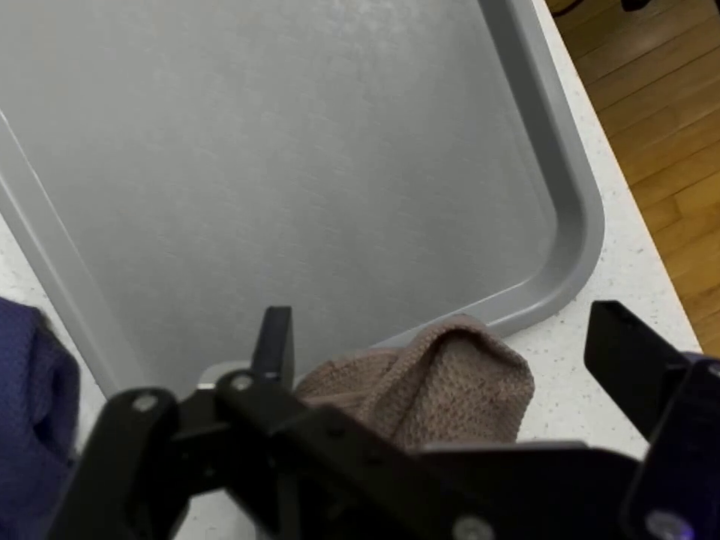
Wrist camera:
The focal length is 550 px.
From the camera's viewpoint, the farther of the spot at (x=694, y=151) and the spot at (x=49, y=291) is the spot at (x=694, y=151).
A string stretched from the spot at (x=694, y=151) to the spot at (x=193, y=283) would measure 1.23m.
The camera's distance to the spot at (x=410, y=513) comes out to 0.07m.
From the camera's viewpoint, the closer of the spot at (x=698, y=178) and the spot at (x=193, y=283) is the spot at (x=193, y=283).
